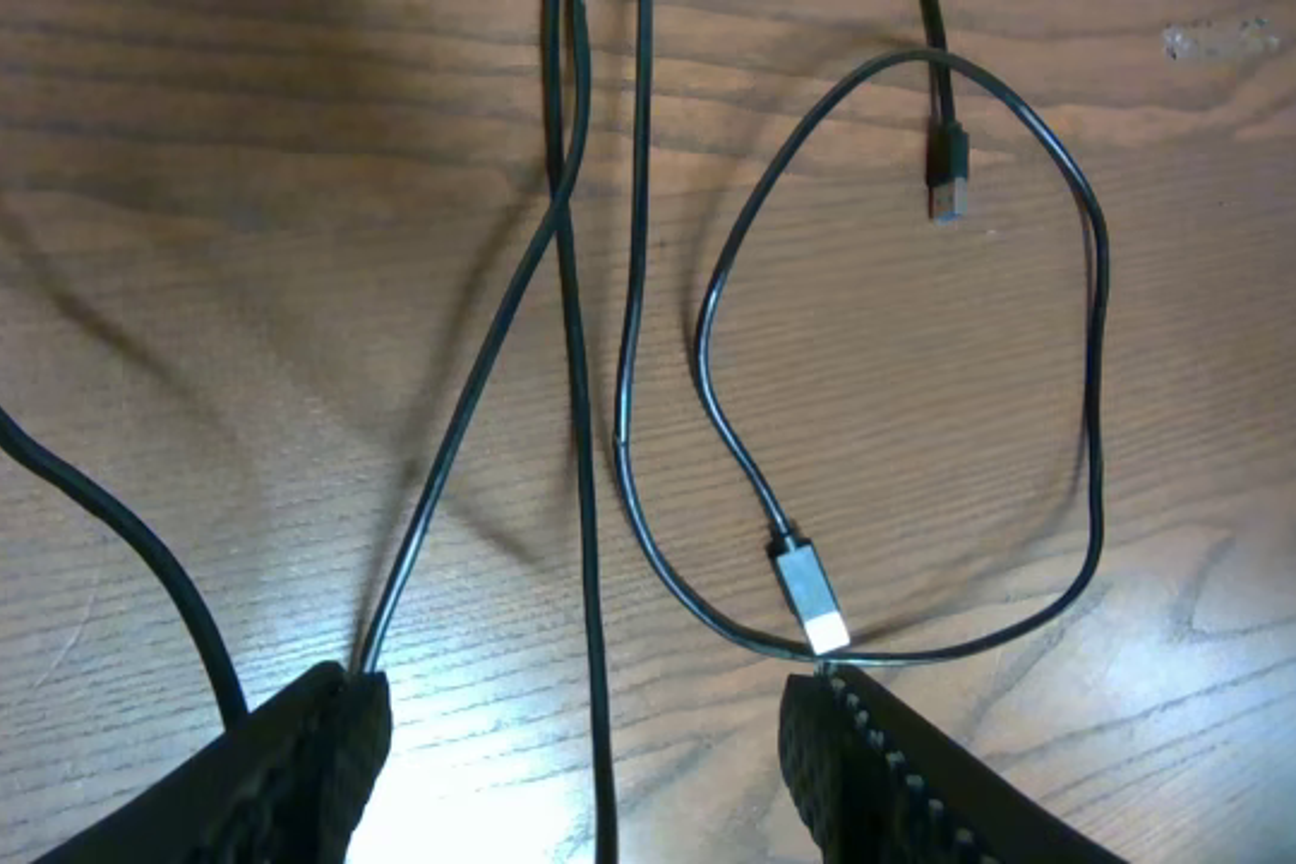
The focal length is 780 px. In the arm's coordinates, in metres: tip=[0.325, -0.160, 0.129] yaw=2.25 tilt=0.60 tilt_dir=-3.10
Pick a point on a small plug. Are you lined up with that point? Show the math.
Small plug: pixel (949, 147)
Where the gripper would land if lowered vertically: (404, 559)
Error right in the picture ≈ 0.193 m
Error up in the picture ≈ 0.144 m
Picture right, in the arm's axes = (cos(yaw), sin(yaw)) = (cos(2.25), sin(2.25)) = (-0.628, 0.778)
Picture up, in the arm's axes = (-sin(yaw), cos(yaw)) = (-0.778, -0.628)
Move = error right * picture right + error up * picture up = 0.193 * (-0.628, 0.778) + 0.144 * (-0.778, -0.628) = (-0.233, 0.060) m
Target = tip + move = (0.325, -0.160) + (-0.233, 0.060) = (0.092, -0.100) m
Distance to move = sqrt((-0.233)^2 + 0.060^2) = 0.241 m
Lined up (within 0.02 m)? 0.241 >= 0.02, so no
